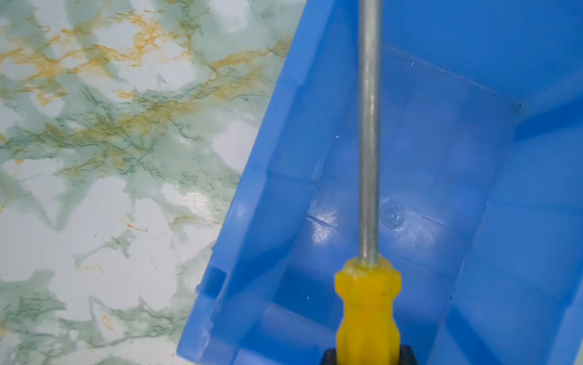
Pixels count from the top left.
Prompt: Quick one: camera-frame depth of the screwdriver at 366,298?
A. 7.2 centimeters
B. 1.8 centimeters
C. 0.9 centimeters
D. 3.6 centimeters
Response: A.

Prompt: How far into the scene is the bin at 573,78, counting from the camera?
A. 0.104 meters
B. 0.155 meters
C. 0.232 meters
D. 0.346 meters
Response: B.

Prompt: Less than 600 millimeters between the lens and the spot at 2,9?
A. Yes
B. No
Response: A.

